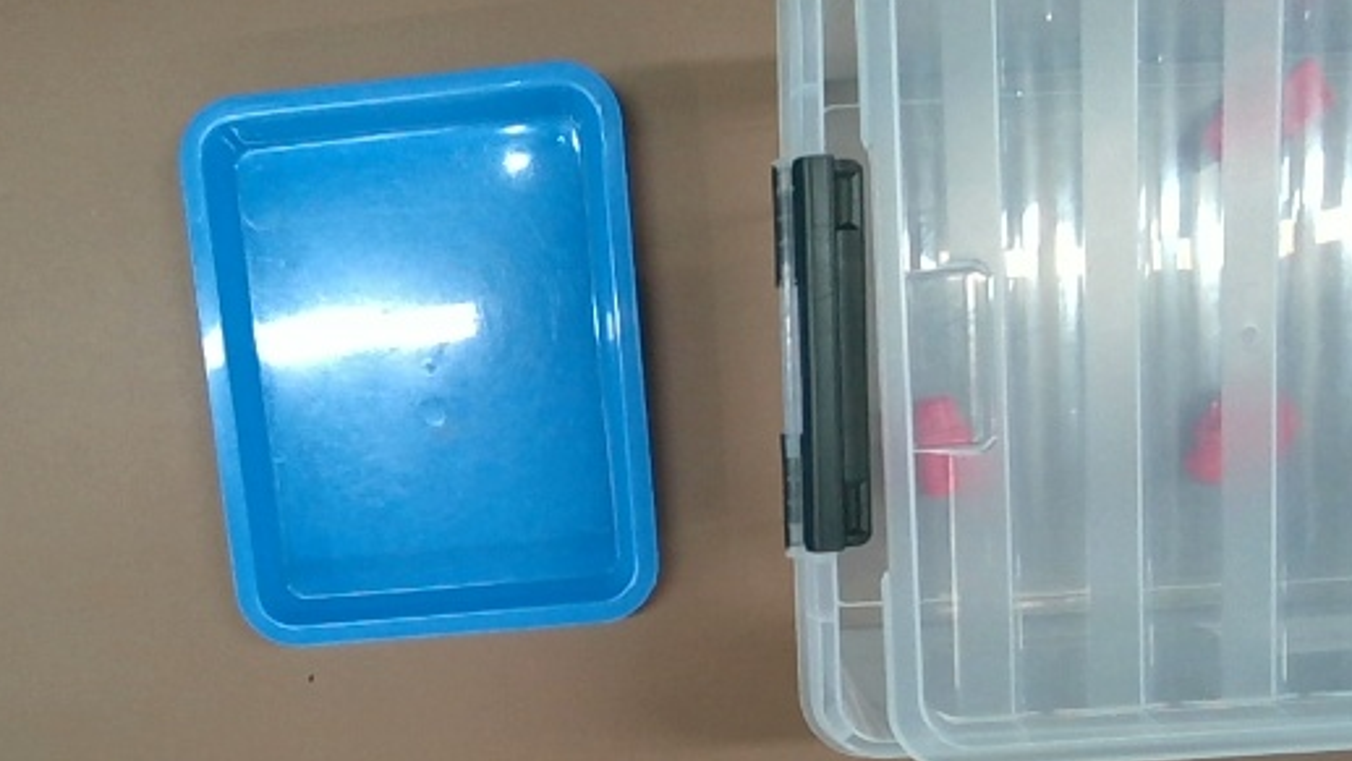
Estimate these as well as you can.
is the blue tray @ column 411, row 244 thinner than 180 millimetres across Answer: no
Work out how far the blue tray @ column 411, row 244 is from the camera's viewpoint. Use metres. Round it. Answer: 0.62 metres
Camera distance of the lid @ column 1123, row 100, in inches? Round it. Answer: 18 inches
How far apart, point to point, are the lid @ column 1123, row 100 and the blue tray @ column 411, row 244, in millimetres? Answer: 391 millimetres
